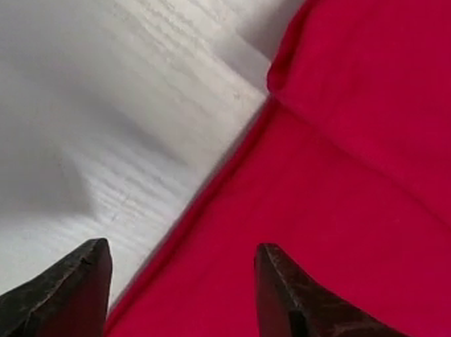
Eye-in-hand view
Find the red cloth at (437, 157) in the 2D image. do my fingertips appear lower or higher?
lower
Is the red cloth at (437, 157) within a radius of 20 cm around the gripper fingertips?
yes
